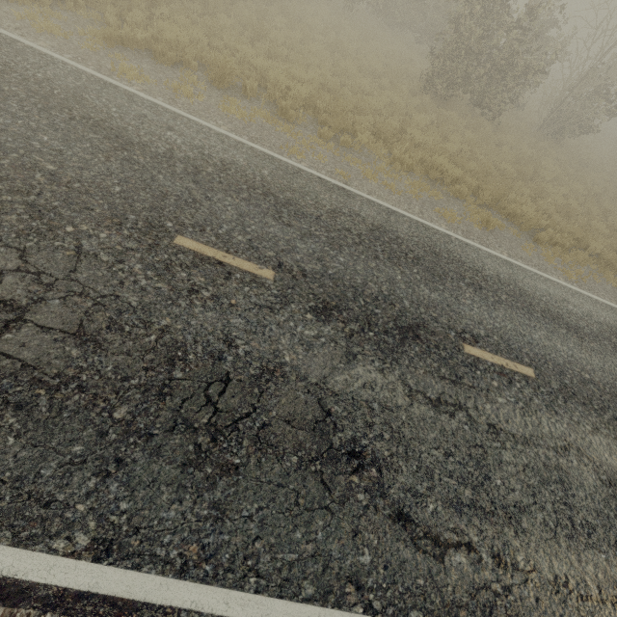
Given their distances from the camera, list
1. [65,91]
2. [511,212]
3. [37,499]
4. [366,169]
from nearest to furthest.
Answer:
1. [37,499]
2. [65,91]
3. [366,169]
4. [511,212]

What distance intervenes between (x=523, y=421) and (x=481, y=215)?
6.52 metres

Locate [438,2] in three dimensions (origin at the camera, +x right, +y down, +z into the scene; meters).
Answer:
(7.60, -17.94, 18.08)

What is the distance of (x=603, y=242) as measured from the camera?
1088 centimetres

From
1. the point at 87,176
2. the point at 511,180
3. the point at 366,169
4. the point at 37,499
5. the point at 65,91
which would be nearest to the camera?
the point at 37,499

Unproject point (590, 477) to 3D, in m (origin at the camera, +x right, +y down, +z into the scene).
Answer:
(4.30, 2.58, 4.70)

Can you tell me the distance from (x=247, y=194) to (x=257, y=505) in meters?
4.87

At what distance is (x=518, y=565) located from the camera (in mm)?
3635

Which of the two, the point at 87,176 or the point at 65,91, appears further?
the point at 65,91

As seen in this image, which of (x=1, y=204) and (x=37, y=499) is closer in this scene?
(x=37, y=499)

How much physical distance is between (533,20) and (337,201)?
529 inches

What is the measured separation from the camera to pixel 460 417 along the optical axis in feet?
14.7

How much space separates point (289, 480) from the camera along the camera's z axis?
129 inches

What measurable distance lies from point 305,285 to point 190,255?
5.70 feet

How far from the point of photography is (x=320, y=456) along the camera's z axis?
3.52 meters

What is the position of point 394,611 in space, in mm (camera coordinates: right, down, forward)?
(841, 2956, 3008)

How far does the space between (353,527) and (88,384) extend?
312 cm

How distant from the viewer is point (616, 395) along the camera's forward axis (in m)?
6.09

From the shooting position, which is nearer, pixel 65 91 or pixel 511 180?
pixel 65 91

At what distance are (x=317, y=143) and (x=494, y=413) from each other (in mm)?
7503

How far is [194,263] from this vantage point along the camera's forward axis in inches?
171

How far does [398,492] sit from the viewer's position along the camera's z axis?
3.61 m

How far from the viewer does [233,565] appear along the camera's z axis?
2783mm
